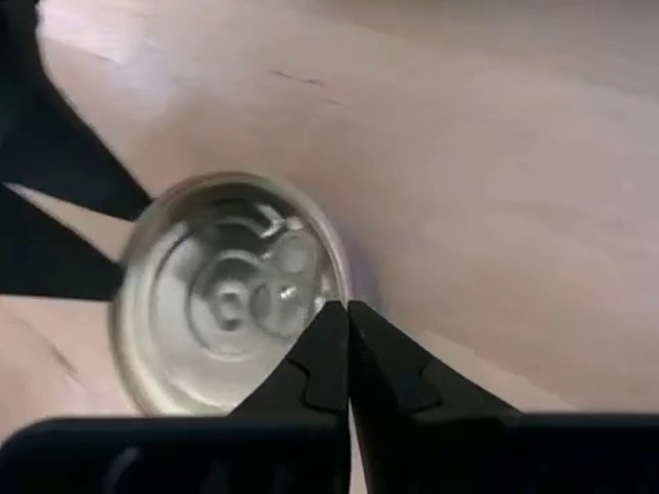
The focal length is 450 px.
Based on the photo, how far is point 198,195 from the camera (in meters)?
0.137

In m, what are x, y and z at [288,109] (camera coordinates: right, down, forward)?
(-0.017, -0.057, 0.183)

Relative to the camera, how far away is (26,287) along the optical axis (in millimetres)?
121

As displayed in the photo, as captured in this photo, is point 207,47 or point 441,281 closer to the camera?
point 441,281

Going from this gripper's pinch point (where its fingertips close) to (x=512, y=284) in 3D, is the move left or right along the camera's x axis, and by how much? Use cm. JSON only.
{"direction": "right", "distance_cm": 5.3}

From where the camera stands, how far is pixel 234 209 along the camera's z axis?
13.8 cm

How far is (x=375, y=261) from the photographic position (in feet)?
0.532

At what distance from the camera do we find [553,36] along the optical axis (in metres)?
0.150

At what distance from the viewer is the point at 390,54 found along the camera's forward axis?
0.558ft

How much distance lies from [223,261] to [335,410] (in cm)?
9.0

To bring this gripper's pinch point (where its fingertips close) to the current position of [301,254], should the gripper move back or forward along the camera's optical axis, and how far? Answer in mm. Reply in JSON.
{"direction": "forward", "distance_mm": 23}

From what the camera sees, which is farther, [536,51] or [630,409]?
[536,51]

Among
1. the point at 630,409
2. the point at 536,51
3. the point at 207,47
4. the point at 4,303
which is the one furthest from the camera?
the point at 4,303

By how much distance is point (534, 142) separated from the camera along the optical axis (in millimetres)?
148

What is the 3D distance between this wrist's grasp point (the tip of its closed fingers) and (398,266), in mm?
54

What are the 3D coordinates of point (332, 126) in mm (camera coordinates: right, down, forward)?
(1, -47, 175)

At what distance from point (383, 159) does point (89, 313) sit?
15.6 cm

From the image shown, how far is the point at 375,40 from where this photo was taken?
17.3cm

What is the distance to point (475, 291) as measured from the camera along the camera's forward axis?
0.149 metres

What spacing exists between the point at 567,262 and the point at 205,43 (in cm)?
17.7

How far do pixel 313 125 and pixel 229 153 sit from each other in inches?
1.57

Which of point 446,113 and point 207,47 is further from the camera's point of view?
point 207,47

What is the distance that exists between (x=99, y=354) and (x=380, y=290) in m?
0.138

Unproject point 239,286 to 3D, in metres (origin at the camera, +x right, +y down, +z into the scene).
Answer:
(-0.028, 0.012, 0.139)

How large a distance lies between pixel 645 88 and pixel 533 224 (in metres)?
0.051

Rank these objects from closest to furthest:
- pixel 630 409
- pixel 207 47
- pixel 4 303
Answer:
1. pixel 630 409
2. pixel 207 47
3. pixel 4 303

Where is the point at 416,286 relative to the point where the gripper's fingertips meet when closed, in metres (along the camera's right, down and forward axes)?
(0.025, -0.004, 0.046)
